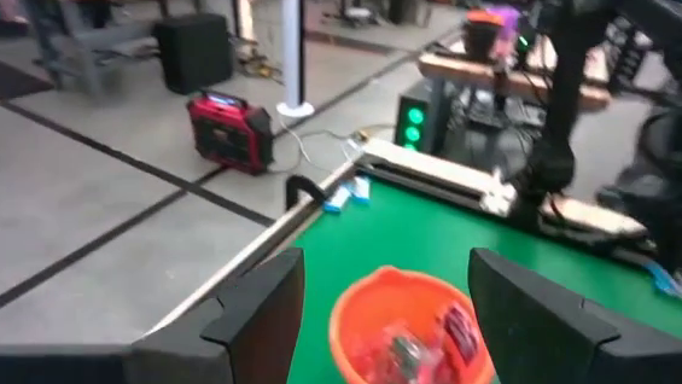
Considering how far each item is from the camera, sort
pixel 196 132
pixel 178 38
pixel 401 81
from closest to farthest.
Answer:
pixel 196 132 → pixel 178 38 → pixel 401 81

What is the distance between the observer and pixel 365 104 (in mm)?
3541

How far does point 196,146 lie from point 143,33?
1484 millimetres

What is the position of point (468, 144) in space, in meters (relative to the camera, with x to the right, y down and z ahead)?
(0.886, -0.329, 2.676)

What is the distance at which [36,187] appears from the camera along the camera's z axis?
7.545 feet

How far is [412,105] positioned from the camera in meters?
2.38

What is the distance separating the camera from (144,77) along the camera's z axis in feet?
12.43

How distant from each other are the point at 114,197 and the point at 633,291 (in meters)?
2.41

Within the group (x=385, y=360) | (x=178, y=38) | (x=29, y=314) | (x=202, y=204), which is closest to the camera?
(x=385, y=360)

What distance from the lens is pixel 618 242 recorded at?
67.9cm

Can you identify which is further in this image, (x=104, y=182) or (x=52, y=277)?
(x=104, y=182)

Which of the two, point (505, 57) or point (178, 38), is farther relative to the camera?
point (178, 38)

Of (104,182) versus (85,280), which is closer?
(85,280)

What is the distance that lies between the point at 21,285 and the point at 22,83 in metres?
2.69

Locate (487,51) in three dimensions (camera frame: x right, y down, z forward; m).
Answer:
(0.696, -0.669, 1.841)

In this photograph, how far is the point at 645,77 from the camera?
1.64 m

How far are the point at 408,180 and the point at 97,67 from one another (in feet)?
11.98

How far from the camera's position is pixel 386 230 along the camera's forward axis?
736 millimetres

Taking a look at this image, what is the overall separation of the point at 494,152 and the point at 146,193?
2190 mm

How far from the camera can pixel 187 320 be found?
0.214 ft

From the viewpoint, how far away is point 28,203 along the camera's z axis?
7.120 ft

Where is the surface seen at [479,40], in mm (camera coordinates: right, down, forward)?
(668, -728, 1862)

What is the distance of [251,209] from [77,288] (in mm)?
866
